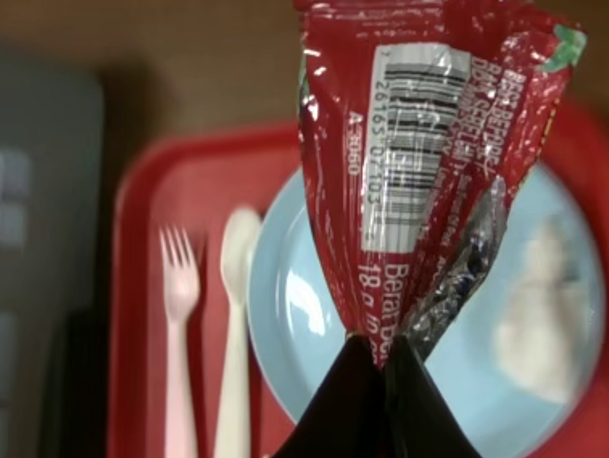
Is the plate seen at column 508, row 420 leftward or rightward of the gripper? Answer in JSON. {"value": "right"}
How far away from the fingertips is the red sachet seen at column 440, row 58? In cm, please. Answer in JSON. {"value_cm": 6}
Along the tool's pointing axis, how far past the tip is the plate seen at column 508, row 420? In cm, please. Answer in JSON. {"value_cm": 11}
